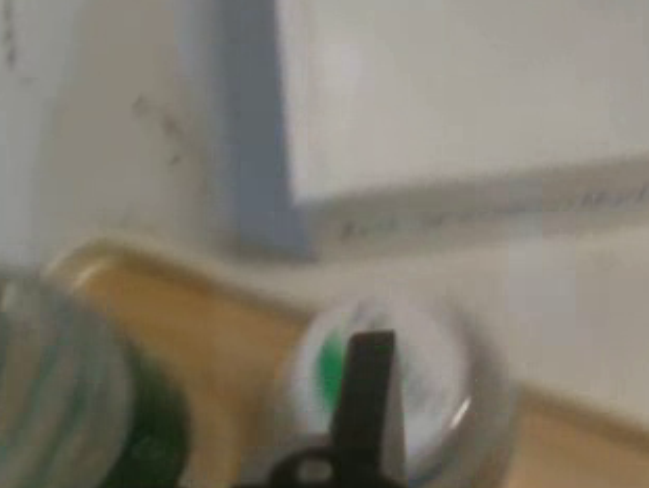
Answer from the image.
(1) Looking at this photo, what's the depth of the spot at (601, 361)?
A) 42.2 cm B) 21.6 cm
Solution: A) 42.2 cm
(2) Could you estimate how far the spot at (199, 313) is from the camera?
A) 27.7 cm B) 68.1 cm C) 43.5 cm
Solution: C) 43.5 cm
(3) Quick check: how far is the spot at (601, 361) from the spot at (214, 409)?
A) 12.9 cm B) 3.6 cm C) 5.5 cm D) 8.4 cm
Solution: A) 12.9 cm
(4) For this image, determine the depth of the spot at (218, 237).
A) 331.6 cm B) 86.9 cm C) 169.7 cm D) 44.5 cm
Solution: D) 44.5 cm
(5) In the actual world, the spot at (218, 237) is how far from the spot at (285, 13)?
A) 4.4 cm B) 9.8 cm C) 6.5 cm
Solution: B) 9.8 cm
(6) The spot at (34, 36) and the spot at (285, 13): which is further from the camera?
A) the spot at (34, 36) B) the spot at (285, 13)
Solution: A) the spot at (34, 36)
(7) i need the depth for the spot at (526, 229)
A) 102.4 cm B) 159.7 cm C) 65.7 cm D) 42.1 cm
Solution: D) 42.1 cm
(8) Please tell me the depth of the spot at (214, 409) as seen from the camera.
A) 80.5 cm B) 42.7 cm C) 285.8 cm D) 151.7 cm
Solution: B) 42.7 cm
